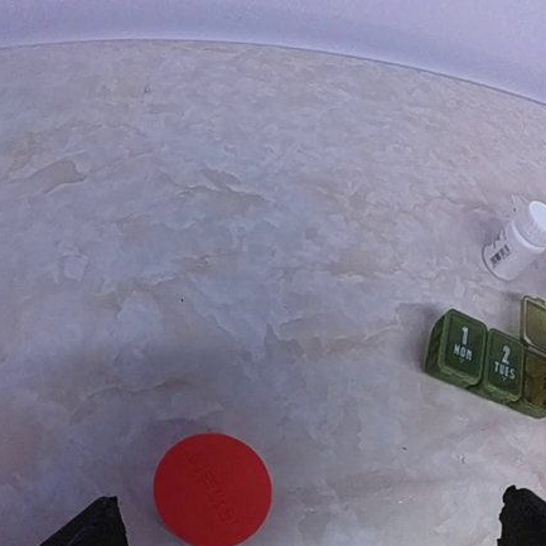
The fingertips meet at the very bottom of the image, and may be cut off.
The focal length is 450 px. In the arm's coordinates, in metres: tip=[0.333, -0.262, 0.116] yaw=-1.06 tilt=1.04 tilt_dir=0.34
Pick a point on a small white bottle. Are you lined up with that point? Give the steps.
Small white bottle: pixel (535, 226)
Spot straight below the gripper: (254, 537)
Error right in the picture ≈ 0.171 m
Error up in the picture ≈ 0.175 m
Picture right, in the arm's axes = (cos(yaw), sin(yaw)) = (cos(-1.06), sin(-1.06)) = (0.489, -0.872)
Picture up, in the arm's axes = (-sin(yaw), cos(yaw)) = (0.872, 0.489)
Move = error right * picture right + error up * picture up = 0.171 * (0.489, -0.872) + 0.175 * (0.872, 0.489) = (0.236, -0.064) m
Goal = tip + move = (0.333, -0.262) + (0.236, -0.064) = (0.569, -0.326) m
Length of the move = sqrt(0.236^2 + (-0.064)^2) = 0.245 m
Lined up (within 0.02 m)? 0.245 >= 0.02, so no
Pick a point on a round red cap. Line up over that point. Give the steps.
Round red cap: pixel (212, 488)
Spot straight below the gripper: (254, 537)
Error right in the picture ≈ -0.019 m
Error up in the picture ≈ 0.020 m
Picture right, in the arm's axes = (cos(yaw), sin(yaw)) = (cos(-1.06), sin(-1.06)) = (0.489, -0.872)
Picture up, in the arm's axes = (-sin(yaw), cos(yaw)) = (0.872, 0.489)
Move = error right * picture right + error up * picture up = -0.019 * (0.489, -0.872) + 0.020 * (0.872, 0.489) = (0.008, 0.026) m
Goal = tip + move = (0.333, -0.262) + (0.008, 0.026) = (0.341, -0.236) m
Length of the move = sqrt(0.008^2 + 0.026^2) = 0.027 m
Lined up before the move (within 0.02 m)? 0.027 >= 0.02, so no
